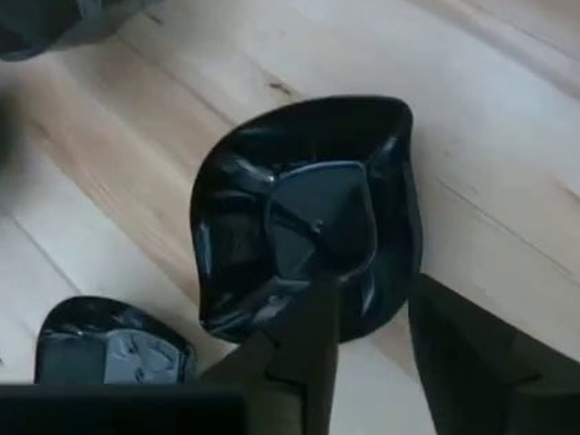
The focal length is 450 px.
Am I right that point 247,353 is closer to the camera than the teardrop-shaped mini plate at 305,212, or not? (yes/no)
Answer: Yes.
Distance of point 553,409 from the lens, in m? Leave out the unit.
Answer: 0.047
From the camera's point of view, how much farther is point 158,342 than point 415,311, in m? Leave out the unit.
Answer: 0.093
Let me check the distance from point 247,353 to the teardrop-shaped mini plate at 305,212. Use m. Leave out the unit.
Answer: 0.091
